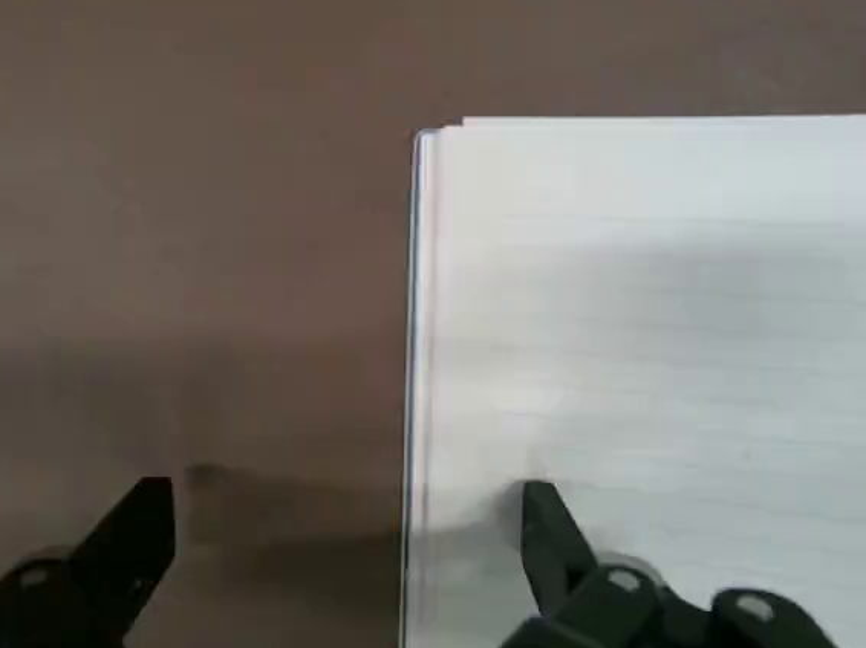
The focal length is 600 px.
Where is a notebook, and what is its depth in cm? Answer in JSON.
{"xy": [640, 291], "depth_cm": 13.9}
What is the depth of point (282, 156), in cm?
15.3
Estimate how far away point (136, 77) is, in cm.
15.6
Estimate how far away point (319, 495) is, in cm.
15.5
